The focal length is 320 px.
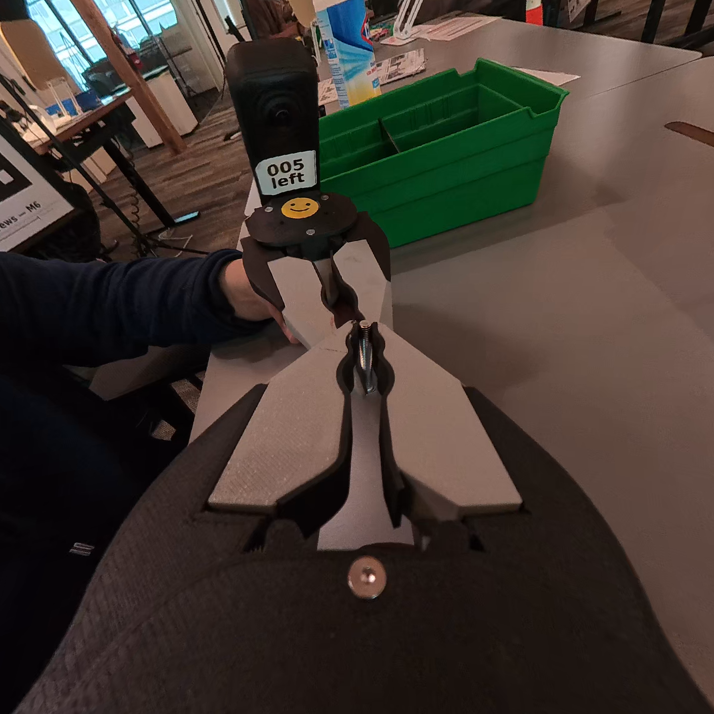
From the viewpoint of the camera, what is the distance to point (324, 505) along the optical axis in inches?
2.81

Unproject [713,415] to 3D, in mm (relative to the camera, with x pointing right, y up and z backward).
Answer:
(213, -35, -187)

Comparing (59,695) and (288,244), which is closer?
(59,695)

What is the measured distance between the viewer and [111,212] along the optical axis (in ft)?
11.659

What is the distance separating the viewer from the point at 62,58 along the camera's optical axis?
13.246 feet

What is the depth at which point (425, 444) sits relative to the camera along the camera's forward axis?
3.02 inches

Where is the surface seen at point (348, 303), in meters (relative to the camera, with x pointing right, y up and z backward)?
(-0.005, 0.032, -0.194)

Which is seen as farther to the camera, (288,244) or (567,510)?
(288,244)

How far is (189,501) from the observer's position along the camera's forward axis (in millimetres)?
65

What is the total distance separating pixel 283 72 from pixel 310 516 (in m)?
0.196

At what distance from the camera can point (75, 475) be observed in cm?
29.0

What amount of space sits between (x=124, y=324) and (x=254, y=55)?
33.7 centimetres

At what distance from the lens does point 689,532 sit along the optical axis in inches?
6.26

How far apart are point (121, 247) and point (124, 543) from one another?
3.554 metres

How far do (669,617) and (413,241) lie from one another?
357 millimetres

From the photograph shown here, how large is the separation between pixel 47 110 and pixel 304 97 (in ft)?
8.024

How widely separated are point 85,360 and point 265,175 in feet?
1.175

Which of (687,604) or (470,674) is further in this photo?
(687,604)

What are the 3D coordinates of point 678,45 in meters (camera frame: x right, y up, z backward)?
(1.997, 1.930, -1.935)

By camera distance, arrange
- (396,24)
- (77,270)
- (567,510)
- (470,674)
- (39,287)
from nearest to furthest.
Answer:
(470,674) → (567,510) → (39,287) → (77,270) → (396,24)

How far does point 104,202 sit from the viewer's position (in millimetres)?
1648

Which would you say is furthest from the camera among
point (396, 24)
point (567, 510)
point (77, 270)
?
point (396, 24)

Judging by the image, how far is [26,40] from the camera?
158.4cm
